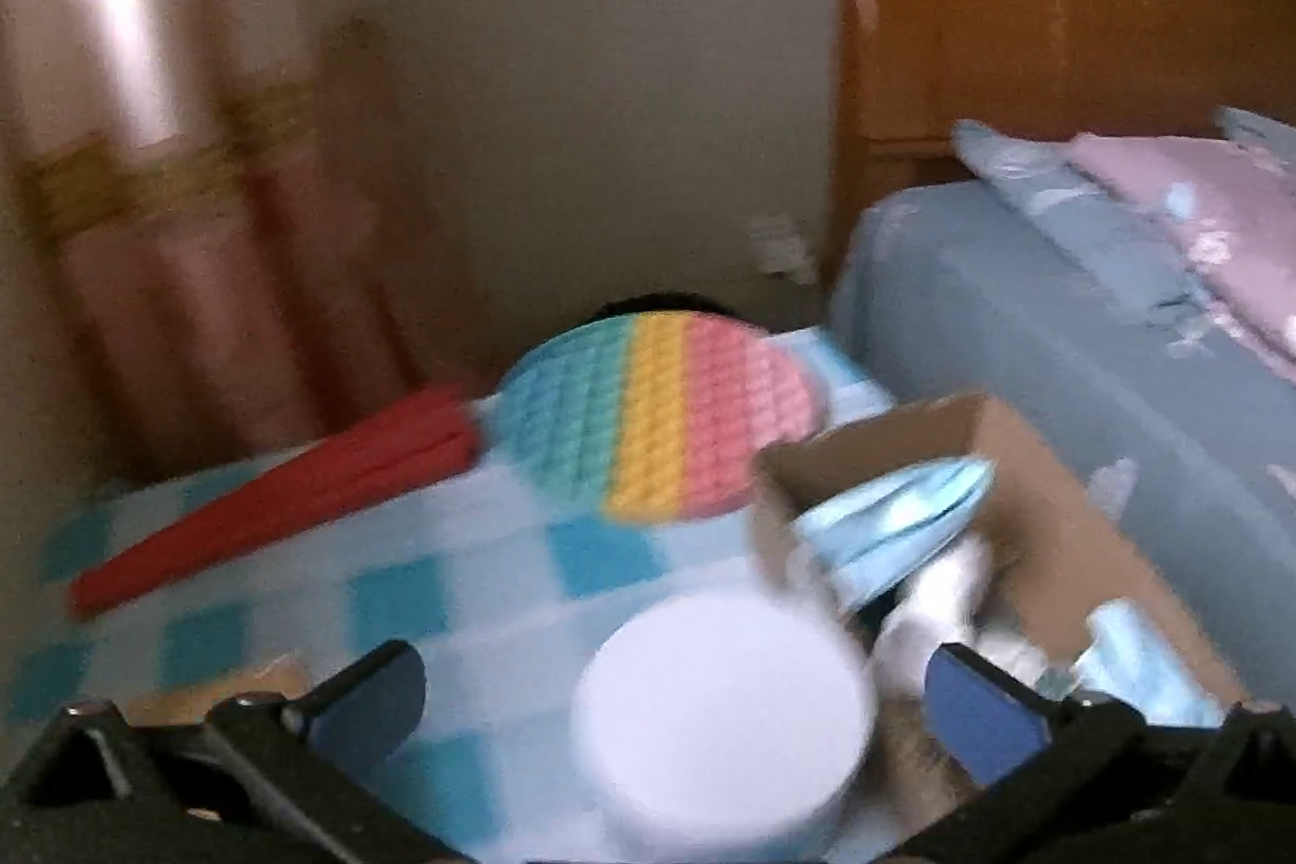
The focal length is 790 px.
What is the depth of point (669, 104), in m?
1.063
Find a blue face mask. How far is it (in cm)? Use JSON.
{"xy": [885, 528], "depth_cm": 30.6}
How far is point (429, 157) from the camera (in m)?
0.999
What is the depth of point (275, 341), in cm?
49.7
